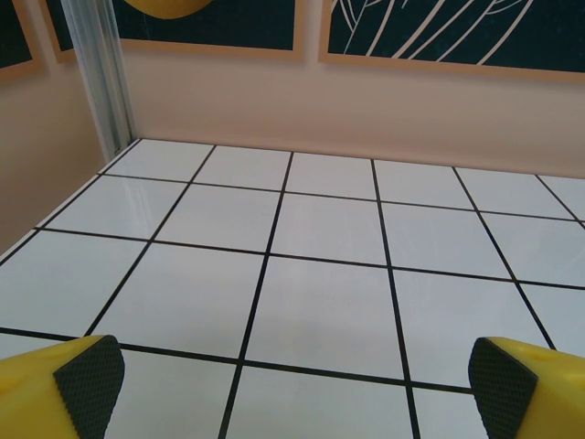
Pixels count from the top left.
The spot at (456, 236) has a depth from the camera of 0.330 m.
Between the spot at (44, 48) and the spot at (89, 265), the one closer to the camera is the spot at (89, 265).
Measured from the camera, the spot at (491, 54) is 0.406 m away.
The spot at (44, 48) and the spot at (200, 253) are 0.278 m apart.
